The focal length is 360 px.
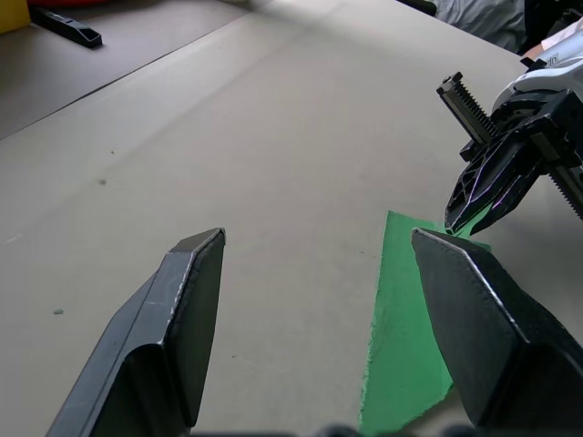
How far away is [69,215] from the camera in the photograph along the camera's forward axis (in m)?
0.174

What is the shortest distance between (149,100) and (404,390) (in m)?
0.240

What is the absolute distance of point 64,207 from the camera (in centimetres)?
17.6

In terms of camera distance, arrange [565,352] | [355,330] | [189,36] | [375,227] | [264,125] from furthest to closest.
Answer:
[189,36], [264,125], [375,227], [355,330], [565,352]

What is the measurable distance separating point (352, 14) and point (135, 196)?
0.437 meters

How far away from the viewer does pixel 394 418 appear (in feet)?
0.500

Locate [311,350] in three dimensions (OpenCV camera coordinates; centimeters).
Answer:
(0.9, 6.0, 16.2)

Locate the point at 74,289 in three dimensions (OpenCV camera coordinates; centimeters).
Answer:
(-9.3, 3.1, 15.1)

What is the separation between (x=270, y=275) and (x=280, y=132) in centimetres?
12.7

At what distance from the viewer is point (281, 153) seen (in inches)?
9.95

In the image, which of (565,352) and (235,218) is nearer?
(565,352)

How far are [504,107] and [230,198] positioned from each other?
0.177 metres

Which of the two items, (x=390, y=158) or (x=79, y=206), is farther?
(x=390, y=158)

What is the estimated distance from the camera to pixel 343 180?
0.825 ft

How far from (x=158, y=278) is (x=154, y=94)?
22.8 centimetres

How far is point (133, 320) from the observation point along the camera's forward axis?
6.1 centimetres

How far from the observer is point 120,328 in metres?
0.060

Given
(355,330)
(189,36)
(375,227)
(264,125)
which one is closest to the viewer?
(355,330)

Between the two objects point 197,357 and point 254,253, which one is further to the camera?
point 254,253

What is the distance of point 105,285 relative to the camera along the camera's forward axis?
0.156 meters

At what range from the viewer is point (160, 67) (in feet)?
0.938

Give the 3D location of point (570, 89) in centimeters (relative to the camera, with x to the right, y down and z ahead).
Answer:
(15.1, -6.9, 19.1)

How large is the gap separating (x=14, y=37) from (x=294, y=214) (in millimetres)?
248
